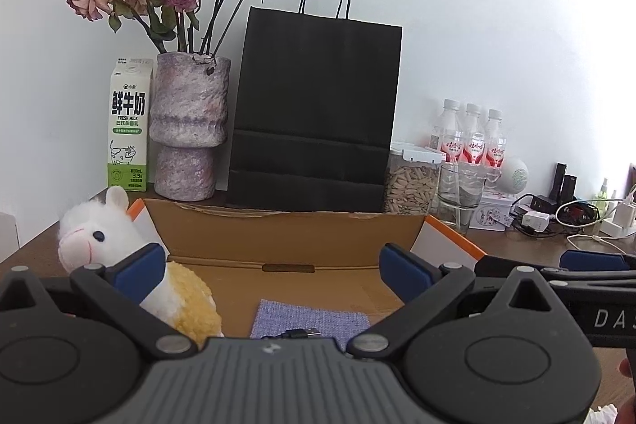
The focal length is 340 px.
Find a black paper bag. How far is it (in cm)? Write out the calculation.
Location: (314, 114)
Edges: (236, 106), (393, 123)
Size in pixels = √((393 - 236)² + (123 - 106)²) = 158 px
Actual size ≈ 25.2 cm
Distance from the camera = focal length × actual size / size in pixels = 340 × 25.2 / 158 = 54.2 cm
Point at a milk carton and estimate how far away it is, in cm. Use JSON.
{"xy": [129, 127], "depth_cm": 53.8}
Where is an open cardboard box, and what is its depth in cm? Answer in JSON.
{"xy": [276, 235], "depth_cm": 35.5}
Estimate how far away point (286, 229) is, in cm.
35.5
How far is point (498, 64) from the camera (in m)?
0.61
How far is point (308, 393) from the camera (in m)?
0.04
